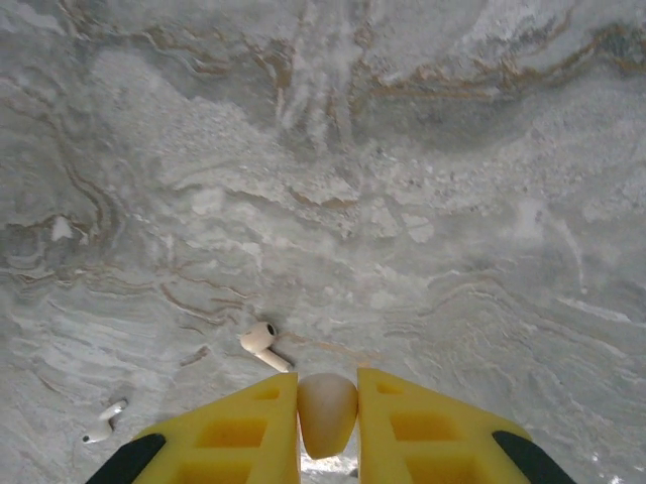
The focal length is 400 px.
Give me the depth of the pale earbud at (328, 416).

Approximately 0.087 metres.

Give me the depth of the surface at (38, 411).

Approximately 0.283 metres.

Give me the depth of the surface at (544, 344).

Approximately 0.161 metres.

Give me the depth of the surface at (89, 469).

Approximately 0.260 metres.

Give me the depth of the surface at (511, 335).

Approximately 0.166 metres.

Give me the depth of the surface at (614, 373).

Approximately 0.151 metres.

